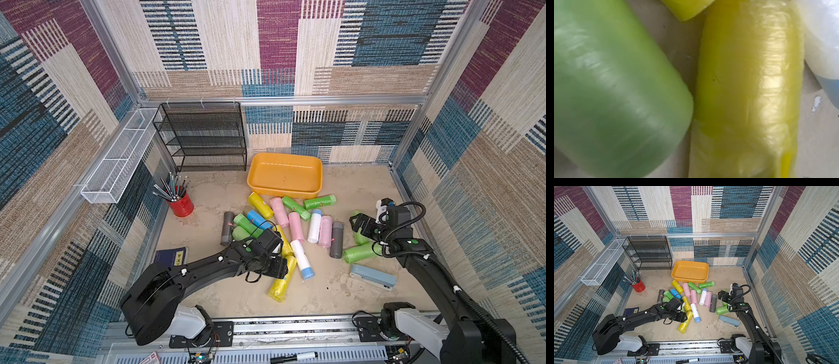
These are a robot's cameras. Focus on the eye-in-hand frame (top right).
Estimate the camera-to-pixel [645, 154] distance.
0.089 m from the camera.
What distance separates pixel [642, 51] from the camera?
Around 0.083 m.
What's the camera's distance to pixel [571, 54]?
Approximately 0.071 m.
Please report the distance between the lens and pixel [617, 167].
0.092 m.
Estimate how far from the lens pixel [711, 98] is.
It's roughly 0.105 m from the lens.
